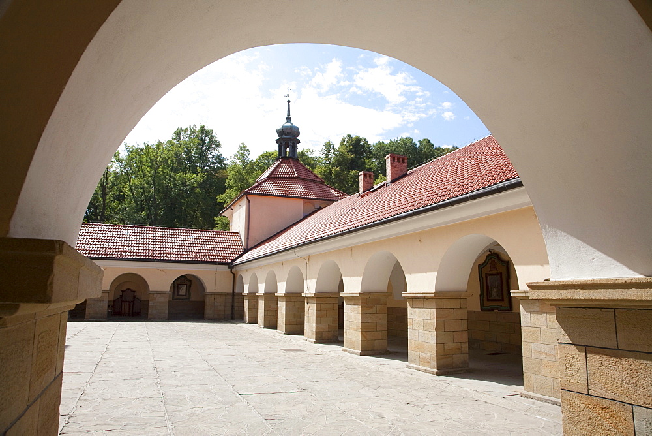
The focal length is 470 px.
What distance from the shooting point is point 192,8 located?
7.50ft

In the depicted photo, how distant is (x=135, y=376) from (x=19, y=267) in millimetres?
7953

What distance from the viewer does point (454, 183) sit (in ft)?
32.0

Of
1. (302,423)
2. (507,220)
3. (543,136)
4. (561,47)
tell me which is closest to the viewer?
(561,47)

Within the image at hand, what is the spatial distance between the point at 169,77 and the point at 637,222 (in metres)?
2.79

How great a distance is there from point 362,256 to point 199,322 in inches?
526

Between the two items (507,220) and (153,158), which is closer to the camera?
(507,220)

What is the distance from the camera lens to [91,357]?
430 inches

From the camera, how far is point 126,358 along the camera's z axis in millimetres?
10984

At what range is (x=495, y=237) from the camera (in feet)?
25.8

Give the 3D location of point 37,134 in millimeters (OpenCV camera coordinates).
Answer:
(-1030, -297, 1685)

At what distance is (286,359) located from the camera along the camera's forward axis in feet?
36.6

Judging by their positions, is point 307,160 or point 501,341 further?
point 307,160

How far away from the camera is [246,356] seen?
1159 cm

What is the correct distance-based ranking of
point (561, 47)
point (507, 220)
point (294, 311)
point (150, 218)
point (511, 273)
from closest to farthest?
point (561, 47), point (507, 220), point (511, 273), point (294, 311), point (150, 218)

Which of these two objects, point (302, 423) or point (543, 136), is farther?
point (302, 423)

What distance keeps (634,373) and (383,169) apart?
4108 cm

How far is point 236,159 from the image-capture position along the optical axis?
49.1 meters

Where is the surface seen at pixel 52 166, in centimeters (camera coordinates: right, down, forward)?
(-110, -21, 191)

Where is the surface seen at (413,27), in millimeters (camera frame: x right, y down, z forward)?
(535, -1171, 2898)

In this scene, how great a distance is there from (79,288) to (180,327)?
19.0m

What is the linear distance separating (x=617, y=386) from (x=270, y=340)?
44.2 feet

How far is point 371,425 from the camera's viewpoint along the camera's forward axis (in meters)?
5.74
